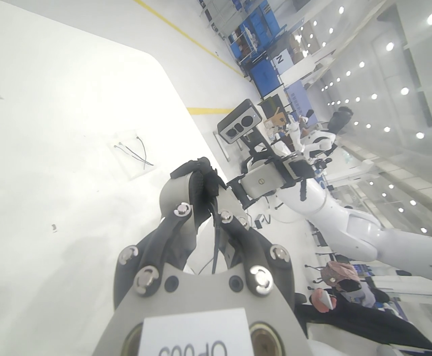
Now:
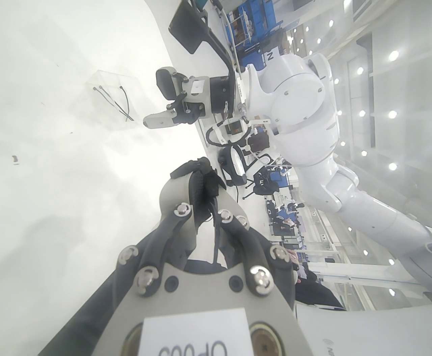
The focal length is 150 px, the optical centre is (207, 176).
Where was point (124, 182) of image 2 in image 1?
[147, 226]
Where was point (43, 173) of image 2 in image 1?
[76, 235]
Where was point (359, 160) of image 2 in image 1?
[416, 144]
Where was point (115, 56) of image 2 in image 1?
[130, 112]
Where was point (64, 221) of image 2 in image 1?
[95, 277]
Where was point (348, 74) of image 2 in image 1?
[375, 54]
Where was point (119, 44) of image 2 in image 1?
[133, 100]
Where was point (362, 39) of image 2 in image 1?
[385, 14]
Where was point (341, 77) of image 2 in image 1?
[366, 59]
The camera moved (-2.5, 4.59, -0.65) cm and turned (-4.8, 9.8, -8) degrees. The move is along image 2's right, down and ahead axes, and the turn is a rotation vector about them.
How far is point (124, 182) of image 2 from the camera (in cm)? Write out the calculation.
In image 1: (147, 226)
Lens distortion: small
Without the rotation = (147, 226) rotated by (4.8, -9.8, 8) degrees = (110, 205)
Shift in y = 205 − 182 = 23 px
Pixels from centre = 205 − 176 = 29 px
Depth = (focal length × move down − pixels from centre × move ahead) ÷ shift = (150 × 4.59 − 29 × (-0.65)) ÷ 23 = (688.5 − (-18.85)) ÷ 23 = 707.35 ÷ 23 = 30.8 cm
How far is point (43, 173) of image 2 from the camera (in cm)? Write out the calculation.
In image 1: (76, 235)
Lens distortion: small
Without the rotation = (76, 235) rotated by (4.8, -9.8, 8) degrees = (19, 207)
Shift in y = 207 − 173 = 34 px
Pixels from centre = 207 − 176 = 31 px
Depth = (focal length × move down − pixels from centre × move ahead) ÷ shift = (150 × 4.59 − 31 × (-0.65)) ÷ 34 = (688.5 − (-20.15)) ÷ 34 = 708.65 ÷ 34 = 20.8 cm
